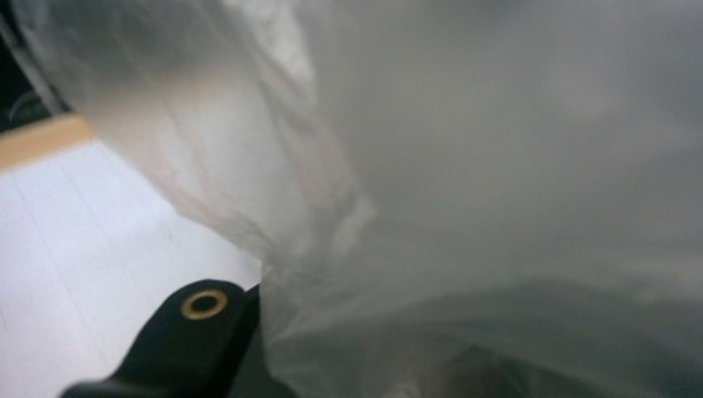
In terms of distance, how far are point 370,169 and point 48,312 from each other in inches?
7.73

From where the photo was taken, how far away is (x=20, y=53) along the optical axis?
3.867ft

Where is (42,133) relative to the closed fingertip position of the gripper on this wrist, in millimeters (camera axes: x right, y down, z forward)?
(-294, -57, 226)

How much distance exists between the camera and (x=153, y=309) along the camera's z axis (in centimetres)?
19.7

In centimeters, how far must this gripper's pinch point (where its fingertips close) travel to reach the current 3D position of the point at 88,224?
22.5

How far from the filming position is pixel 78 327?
7.46 inches

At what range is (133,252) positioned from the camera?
0.735ft

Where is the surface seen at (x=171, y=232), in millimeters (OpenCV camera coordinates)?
(-118, 22, 235)

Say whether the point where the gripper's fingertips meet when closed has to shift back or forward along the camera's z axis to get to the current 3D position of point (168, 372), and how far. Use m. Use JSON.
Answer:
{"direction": "back", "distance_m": 0.057}

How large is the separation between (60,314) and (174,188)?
98mm

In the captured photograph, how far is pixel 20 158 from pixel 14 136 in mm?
56

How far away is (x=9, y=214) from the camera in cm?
24.5

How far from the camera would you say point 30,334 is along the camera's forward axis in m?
0.187

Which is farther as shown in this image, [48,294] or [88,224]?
[88,224]

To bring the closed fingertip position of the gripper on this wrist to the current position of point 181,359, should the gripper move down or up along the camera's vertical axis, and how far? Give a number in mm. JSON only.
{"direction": "down", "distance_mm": 28}

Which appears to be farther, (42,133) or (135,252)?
(42,133)

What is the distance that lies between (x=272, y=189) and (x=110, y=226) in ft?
0.374

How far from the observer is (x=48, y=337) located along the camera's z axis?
0.186m

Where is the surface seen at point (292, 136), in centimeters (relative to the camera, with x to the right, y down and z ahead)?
(-3.9, -4.1, 23.7)

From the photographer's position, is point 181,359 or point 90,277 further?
point 90,277

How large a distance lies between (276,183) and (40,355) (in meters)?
0.149

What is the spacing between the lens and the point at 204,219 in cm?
24.0

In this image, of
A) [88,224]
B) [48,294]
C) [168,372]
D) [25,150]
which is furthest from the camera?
[25,150]

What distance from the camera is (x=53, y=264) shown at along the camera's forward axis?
21.7 cm

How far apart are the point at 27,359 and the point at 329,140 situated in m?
0.195

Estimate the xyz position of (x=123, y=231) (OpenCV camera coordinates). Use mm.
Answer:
(-151, 21, 236)

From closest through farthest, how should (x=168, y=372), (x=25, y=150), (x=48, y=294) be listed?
(x=168, y=372)
(x=48, y=294)
(x=25, y=150)
